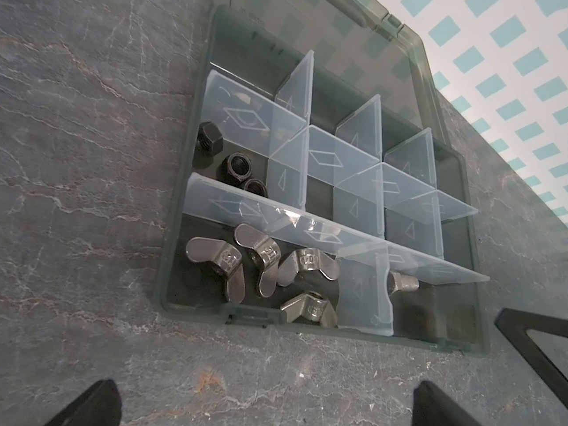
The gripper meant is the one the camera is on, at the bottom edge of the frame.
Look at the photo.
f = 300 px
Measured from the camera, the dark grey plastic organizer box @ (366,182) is 244 millimeters away.
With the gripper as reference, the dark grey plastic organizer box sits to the right.
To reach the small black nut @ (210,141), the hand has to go left.
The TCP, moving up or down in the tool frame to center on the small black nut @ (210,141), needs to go 47 millimeters up.
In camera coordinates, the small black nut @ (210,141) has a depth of 207 millimeters.
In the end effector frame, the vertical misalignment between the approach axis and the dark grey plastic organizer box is 11 millimeters up.
